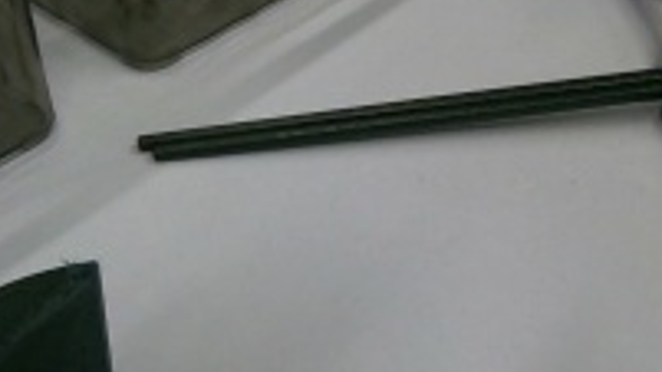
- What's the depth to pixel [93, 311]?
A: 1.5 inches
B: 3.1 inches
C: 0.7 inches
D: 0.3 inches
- B
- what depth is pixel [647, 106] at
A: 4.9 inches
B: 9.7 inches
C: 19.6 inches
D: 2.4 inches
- B
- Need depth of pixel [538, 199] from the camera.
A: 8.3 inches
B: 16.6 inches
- A
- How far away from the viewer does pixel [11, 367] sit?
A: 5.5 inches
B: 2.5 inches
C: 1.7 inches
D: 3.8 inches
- B
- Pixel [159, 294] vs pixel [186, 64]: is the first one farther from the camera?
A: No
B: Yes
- A
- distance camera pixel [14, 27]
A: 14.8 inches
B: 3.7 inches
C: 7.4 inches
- C
